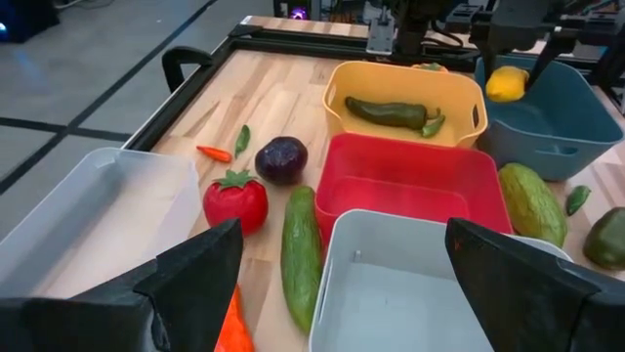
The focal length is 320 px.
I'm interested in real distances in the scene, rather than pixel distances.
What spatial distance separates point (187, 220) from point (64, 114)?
88.78 inches

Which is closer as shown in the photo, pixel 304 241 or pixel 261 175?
pixel 304 241

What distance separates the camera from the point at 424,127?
480 mm

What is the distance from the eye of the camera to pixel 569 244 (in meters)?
0.354

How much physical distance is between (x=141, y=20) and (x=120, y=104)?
153.7cm

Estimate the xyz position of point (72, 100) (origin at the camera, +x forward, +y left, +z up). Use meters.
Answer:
(2.122, 1.648, 0.539)

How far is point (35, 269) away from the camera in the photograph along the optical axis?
12.01 inches

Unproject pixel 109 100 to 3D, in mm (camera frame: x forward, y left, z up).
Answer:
(2131, 1399, 540)

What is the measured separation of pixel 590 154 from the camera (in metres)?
0.369

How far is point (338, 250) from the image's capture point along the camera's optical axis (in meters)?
0.287

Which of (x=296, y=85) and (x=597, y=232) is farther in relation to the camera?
(x=296, y=85)

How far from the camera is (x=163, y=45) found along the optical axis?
2.748 m

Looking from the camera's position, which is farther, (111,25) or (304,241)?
(111,25)

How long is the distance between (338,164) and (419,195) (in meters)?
0.111

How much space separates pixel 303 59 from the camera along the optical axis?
0.655 meters

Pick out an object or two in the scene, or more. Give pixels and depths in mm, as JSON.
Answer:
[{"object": "green pepper", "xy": [388, 111], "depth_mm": 485}, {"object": "strawberry-like red fruit", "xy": [236, 201], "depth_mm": 315}]

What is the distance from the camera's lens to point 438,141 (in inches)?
18.66

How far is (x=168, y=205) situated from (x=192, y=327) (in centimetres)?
34.5
